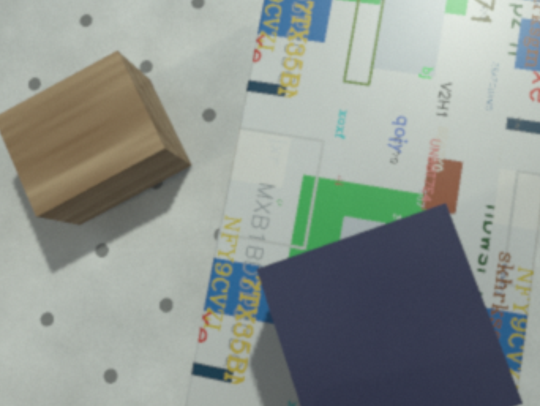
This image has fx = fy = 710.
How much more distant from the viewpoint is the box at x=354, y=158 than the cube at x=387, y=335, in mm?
53
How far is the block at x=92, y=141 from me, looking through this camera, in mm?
222
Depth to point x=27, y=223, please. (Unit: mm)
257
